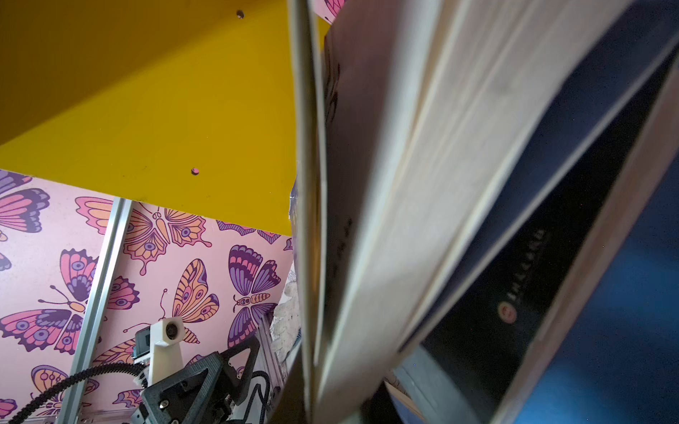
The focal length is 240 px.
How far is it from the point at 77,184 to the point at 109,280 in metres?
0.478

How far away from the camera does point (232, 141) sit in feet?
0.709

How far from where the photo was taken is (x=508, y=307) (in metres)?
0.094

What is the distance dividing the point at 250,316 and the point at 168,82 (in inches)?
26.23

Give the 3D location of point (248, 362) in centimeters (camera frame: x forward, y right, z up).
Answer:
(7.6, -2.9, -4.4)

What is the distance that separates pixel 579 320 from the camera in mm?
89

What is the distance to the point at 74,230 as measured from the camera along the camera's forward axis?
48.5 cm

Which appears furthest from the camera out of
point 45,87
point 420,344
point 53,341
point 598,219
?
point 53,341

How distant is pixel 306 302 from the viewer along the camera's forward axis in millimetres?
70

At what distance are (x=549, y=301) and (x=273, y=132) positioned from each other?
8.73 inches

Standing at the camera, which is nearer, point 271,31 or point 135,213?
point 271,31

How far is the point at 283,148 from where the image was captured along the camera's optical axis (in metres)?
0.238

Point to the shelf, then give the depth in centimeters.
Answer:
[143, 108], 18.1 centimeters

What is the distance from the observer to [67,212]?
0.472m

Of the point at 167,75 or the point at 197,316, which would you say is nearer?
the point at 167,75

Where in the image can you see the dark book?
(405, 182)

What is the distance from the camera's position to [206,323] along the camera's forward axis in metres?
0.659

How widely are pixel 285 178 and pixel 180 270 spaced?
512mm

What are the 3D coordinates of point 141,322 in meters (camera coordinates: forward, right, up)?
(0.585, -0.485, -0.253)
